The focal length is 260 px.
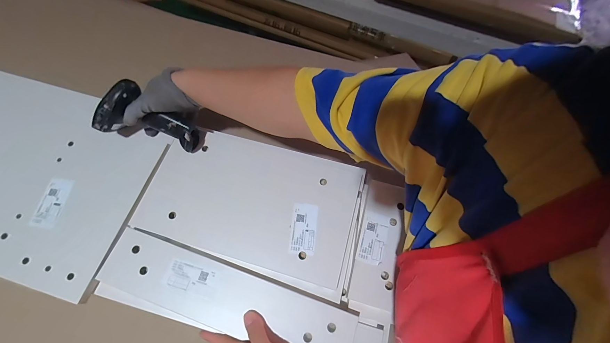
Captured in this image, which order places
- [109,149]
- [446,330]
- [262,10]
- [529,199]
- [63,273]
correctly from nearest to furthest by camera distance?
[529,199]
[446,330]
[63,273]
[109,149]
[262,10]

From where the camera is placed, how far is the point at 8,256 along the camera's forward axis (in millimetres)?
383

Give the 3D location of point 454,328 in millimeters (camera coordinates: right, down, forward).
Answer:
(120, 126, 209)

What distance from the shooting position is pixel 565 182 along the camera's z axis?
0.153m

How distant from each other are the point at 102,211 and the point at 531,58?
559 millimetres

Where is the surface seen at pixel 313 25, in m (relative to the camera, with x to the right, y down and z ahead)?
(0.051, -0.914, 1.639)

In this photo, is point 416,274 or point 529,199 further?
point 416,274

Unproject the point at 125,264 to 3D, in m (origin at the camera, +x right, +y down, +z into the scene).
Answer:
(-0.266, 0.137, 0.385)

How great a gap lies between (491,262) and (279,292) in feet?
0.902

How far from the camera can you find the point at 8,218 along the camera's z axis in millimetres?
407

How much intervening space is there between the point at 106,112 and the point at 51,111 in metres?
0.183

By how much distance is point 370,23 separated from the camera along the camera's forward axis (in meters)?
1.590

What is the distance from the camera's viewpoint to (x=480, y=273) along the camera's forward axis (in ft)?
0.643

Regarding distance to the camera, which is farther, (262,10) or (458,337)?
(262,10)

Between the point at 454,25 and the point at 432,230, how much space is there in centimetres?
158.5

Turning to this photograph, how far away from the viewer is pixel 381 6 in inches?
58.59

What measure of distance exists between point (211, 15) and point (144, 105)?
5.832 ft

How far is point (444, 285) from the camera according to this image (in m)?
0.226

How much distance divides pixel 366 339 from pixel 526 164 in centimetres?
34.7

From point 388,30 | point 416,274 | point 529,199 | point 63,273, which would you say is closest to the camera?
point 529,199

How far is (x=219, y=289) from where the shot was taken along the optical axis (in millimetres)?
376

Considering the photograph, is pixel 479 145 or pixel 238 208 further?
pixel 238 208

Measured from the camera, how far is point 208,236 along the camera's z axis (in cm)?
40.5
